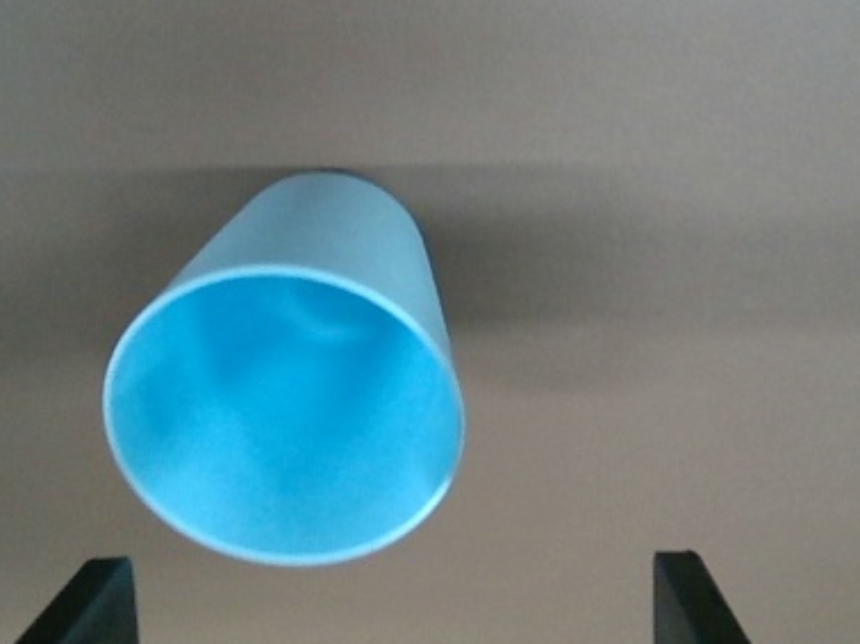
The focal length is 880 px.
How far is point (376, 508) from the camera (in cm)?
20.4
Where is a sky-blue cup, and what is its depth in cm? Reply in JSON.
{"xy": [287, 401], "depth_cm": 24.1}
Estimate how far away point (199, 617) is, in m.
0.32
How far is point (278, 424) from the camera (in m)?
0.23
